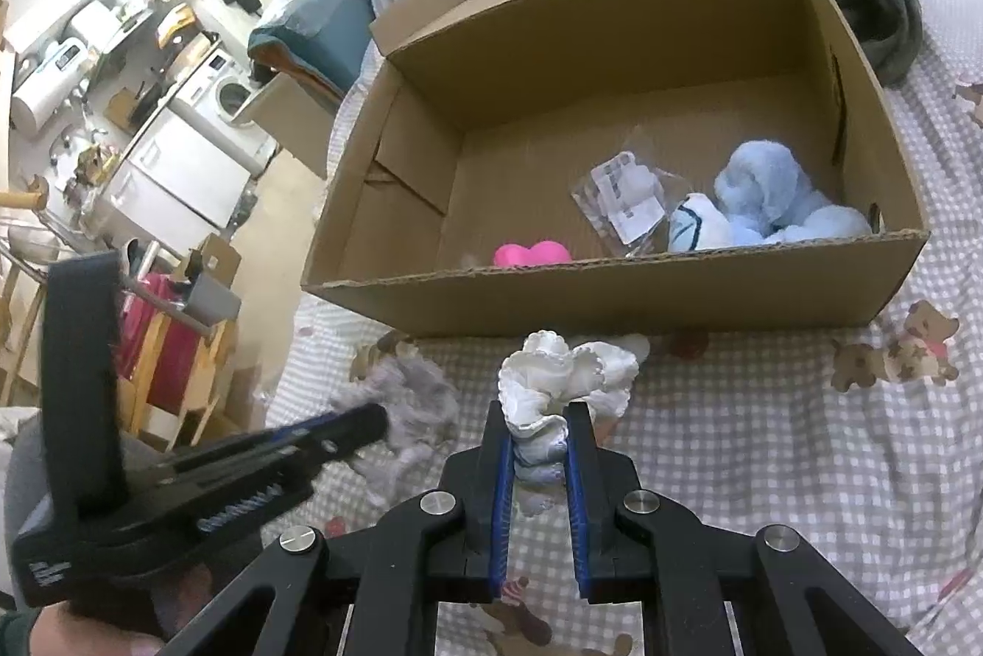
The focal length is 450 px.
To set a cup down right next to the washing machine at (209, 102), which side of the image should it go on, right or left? left
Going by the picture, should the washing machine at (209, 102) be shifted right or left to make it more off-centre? left
